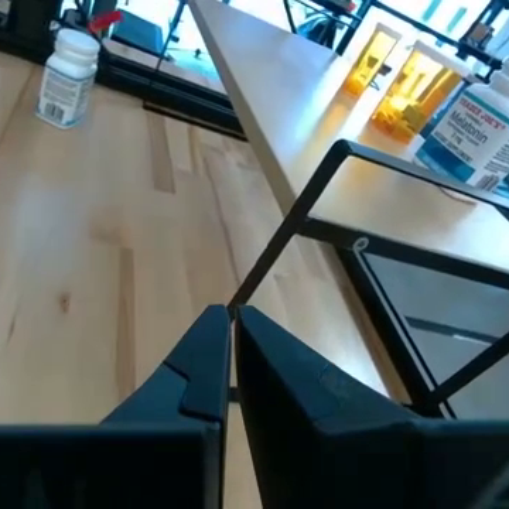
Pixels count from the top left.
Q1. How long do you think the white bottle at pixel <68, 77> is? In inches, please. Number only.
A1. 3.4

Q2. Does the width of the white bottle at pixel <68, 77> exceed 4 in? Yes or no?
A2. No

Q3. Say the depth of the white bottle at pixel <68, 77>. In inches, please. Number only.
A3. 16.7

